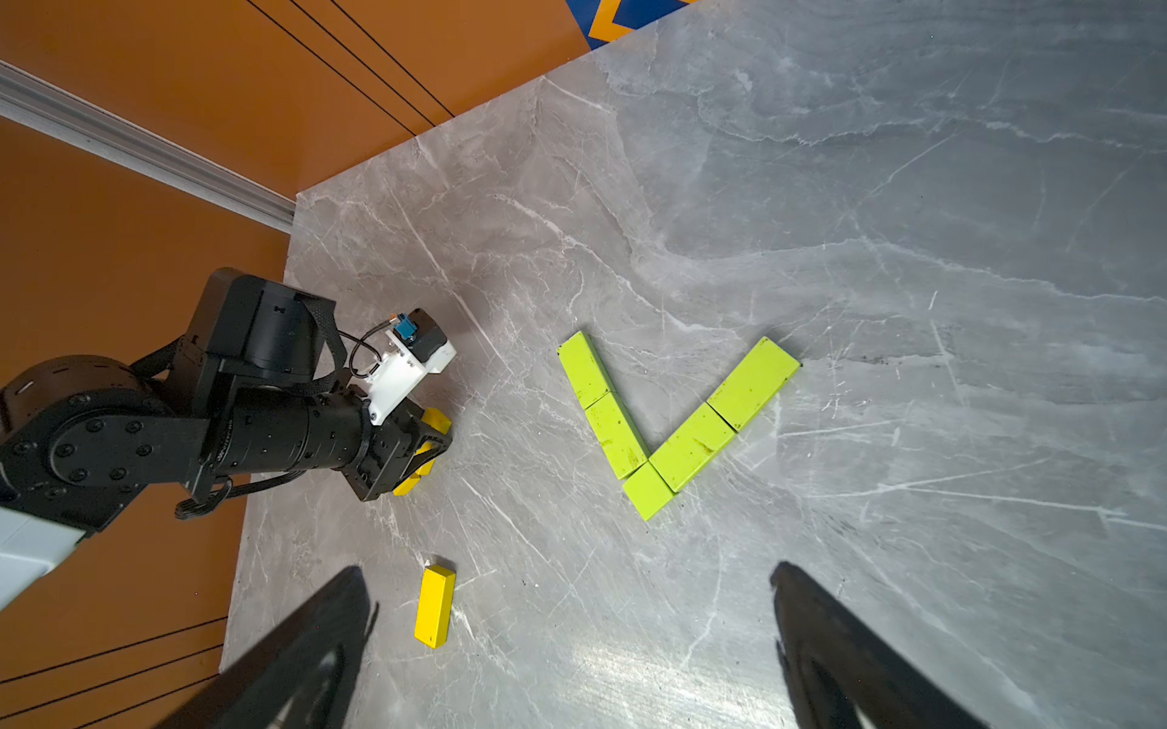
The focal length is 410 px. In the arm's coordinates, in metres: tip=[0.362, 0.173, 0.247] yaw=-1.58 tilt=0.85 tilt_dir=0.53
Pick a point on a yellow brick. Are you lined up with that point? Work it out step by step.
Yellow brick: at (585, 370)
Spot straight below the gripper: (737, 504)
Gap right in the picture ≈ -0.114 m
Gap up in the picture ≈ 0.100 m
Picture right, in the arm's axes = (cos(yaw), sin(yaw)) = (cos(-1.58), sin(-1.58)) = (-0.009, -1.000)
Picture up, in the arm's axes = (-sin(yaw), cos(yaw)) = (1.000, -0.009)
Move = gap right × picture right + gap up × picture up = -0.114 × (-0.009, -1.000) + 0.100 × (1.000, -0.009) = (0.101, 0.113) m
New position = tip + move = (0.362, 0.173) + (0.101, 0.113) = (0.463, 0.286) m
Distance to move = √(0.101² + 0.113²) = 0.152 m
Lined up (within 0.02 m)? 0.152 ≥ 0.02, so no
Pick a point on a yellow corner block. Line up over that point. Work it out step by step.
Yellow corner block: at (435, 601)
Spot straight below the gripper: (737, 504)
Gap right in the picture ≈ -0.280 m
Gap up in the picture ≈ -0.096 m
Picture right, in the arm's axes = (cos(yaw), sin(yaw)) = (cos(-1.58), sin(-1.58)) = (-0.009, -1.000)
Picture up, in the arm's axes = (-sin(yaw), cos(yaw)) = (1.000, -0.009)
Move = gap right × picture right + gap up × picture up = -0.280 × (-0.009, -1.000) + (-0.096) × (1.000, -0.009) = (-0.093, 0.281) m
New position = tip + move = (0.362, 0.173) + (-0.093, 0.281) = (0.269, 0.454) m
Distance to move = √((-0.093)² + 0.281²) = 0.296 m
Lined up before the move (within 0.02 m)? 0.296 ≥ 0.02, so no
